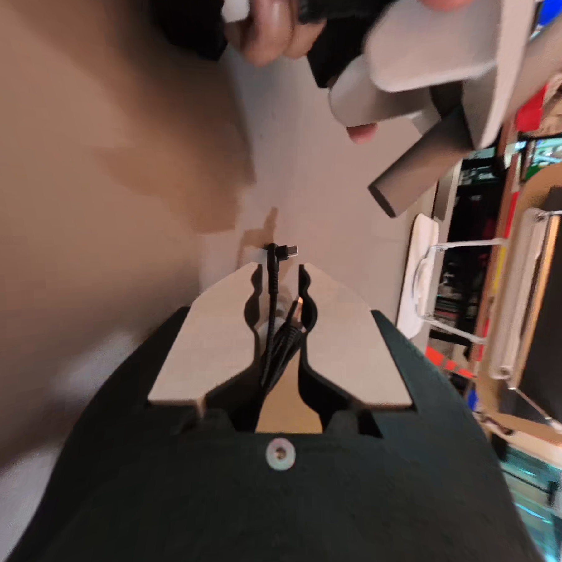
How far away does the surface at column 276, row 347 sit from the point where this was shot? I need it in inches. Somewhere near 6.7 inches.
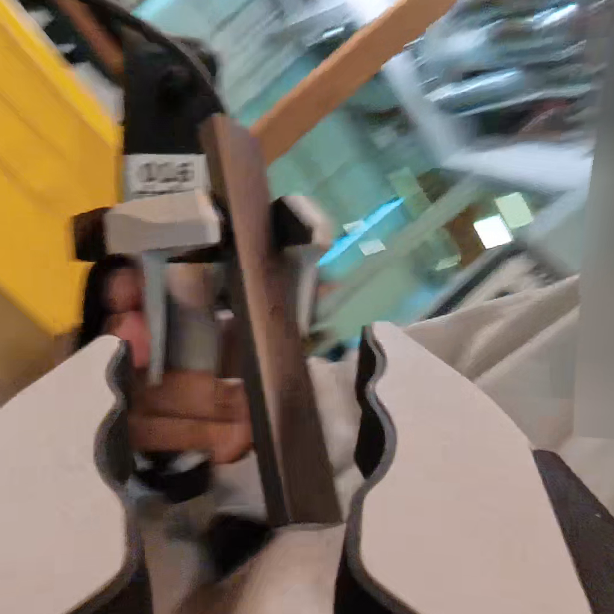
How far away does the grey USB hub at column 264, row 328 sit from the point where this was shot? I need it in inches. Somewhere near 6.1 inches.
